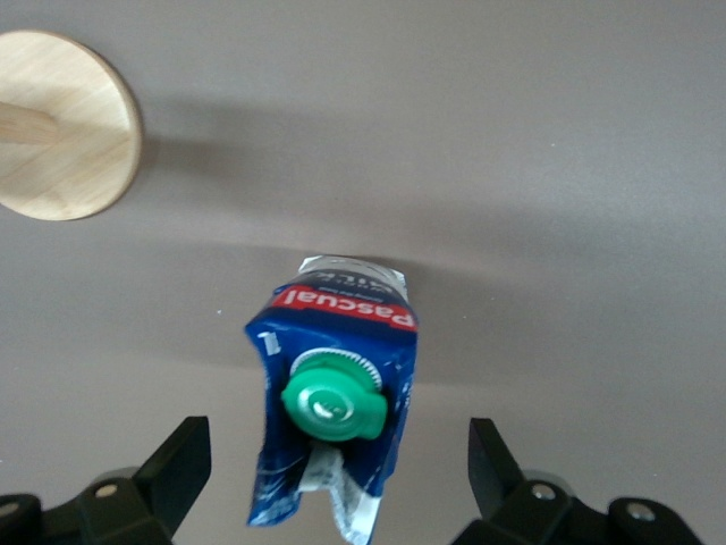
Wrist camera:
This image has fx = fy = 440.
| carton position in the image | (340, 341) |
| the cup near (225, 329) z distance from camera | Cup not visible |
